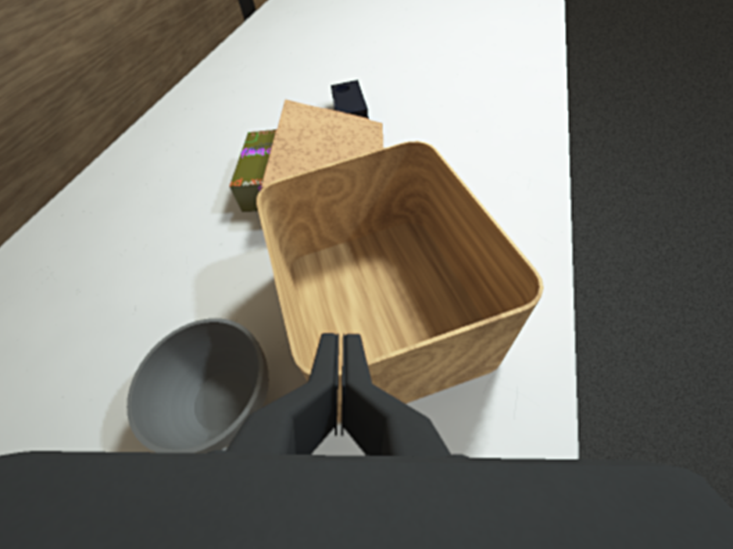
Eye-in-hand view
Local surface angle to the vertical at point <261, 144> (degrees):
90
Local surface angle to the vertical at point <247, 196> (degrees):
0
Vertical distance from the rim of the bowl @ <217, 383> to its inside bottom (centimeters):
4
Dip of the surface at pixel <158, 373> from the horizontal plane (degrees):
77
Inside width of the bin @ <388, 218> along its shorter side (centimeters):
14
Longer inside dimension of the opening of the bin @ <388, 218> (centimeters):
16
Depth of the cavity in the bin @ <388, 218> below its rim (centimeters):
9
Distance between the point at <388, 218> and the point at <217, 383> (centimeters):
21
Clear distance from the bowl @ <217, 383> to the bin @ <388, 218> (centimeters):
3
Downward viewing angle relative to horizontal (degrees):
54
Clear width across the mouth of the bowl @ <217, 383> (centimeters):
9
